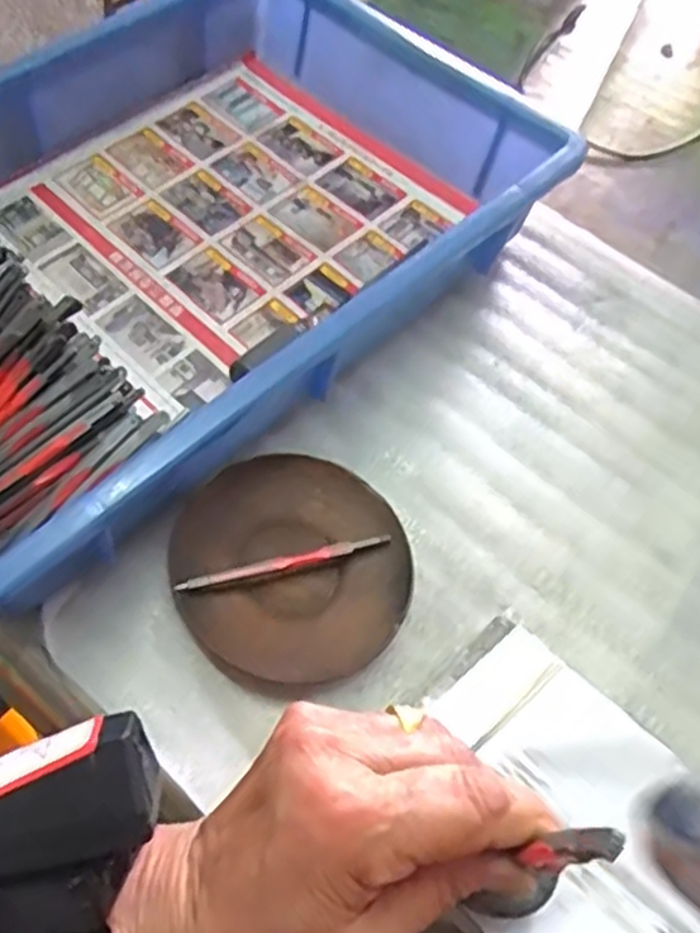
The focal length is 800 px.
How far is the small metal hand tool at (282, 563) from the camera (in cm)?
39.2
